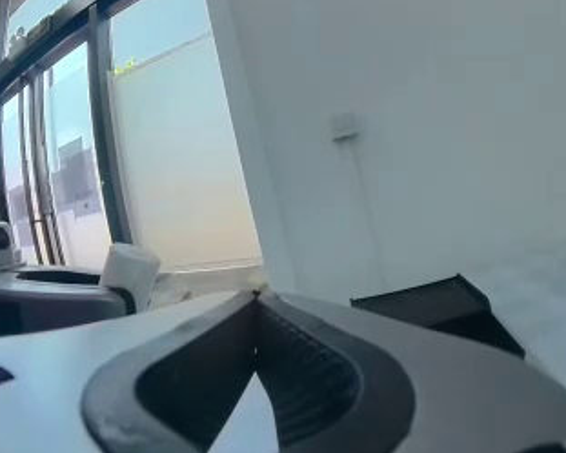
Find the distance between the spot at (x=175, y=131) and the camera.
1319 mm
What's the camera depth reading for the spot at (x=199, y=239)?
1408 mm
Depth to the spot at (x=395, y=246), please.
901 mm
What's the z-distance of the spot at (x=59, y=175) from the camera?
1579 mm
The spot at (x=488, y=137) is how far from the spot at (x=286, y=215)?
731 mm
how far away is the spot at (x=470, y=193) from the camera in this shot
816 mm
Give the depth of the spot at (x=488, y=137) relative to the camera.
765 mm
